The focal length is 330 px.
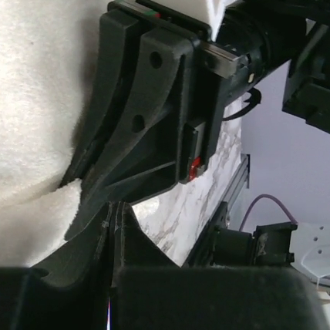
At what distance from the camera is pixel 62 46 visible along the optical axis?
179 mm

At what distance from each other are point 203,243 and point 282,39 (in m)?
0.366

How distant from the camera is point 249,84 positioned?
21.9 cm

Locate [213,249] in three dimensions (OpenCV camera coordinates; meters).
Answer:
(0.077, 0.136, 0.548)

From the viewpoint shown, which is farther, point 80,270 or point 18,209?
point 18,209

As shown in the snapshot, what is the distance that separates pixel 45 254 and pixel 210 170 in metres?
0.392

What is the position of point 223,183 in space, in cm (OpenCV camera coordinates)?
(10.8, 3.4, 63.9)

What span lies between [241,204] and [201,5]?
702mm

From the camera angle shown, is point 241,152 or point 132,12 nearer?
point 132,12

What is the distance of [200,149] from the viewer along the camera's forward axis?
205mm

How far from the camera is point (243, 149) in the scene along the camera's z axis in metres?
0.816

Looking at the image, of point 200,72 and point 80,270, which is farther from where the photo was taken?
point 200,72

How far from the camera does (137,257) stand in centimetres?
8.4

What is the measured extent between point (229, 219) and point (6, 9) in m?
0.610

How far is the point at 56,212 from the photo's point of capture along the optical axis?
6.80 inches

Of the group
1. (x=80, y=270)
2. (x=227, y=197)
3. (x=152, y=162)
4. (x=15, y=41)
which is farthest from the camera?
(x=227, y=197)

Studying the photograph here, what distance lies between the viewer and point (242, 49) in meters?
0.199

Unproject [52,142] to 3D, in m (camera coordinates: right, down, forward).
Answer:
(-0.061, -0.012, 0.176)

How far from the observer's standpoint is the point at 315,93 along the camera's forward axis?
21.8 cm

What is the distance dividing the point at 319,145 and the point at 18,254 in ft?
2.367

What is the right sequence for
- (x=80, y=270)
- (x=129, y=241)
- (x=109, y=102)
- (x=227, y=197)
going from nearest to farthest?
1. (x=80, y=270)
2. (x=129, y=241)
3. (x=109, y=102)
4. (x=227, y=197)

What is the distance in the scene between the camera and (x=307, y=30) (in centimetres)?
23.3

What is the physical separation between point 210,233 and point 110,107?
1.359 ft
